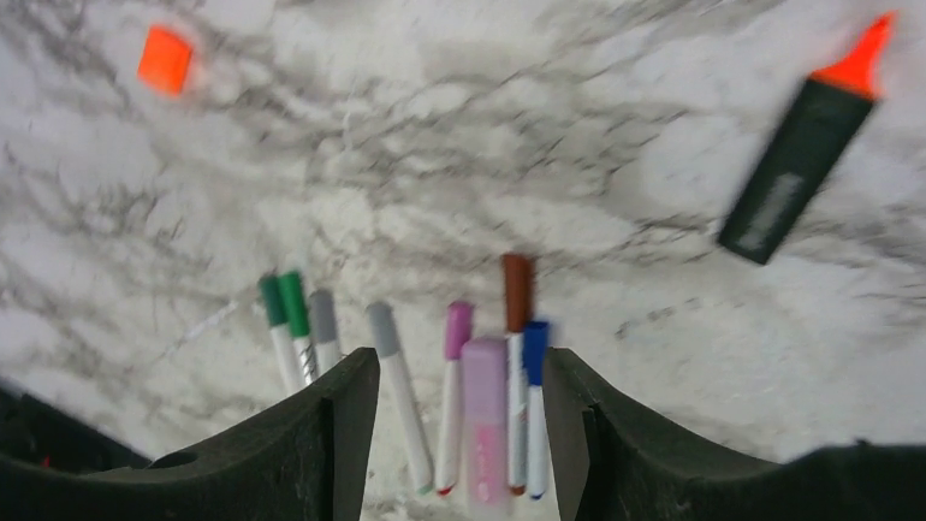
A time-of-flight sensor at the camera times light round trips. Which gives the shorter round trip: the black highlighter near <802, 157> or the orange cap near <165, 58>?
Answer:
the black highlighter
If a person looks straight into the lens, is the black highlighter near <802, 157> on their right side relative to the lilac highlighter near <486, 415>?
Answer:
no
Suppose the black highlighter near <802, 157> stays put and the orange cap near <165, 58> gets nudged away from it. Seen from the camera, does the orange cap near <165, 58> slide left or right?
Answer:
left
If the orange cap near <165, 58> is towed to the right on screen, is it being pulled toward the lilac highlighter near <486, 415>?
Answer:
yes
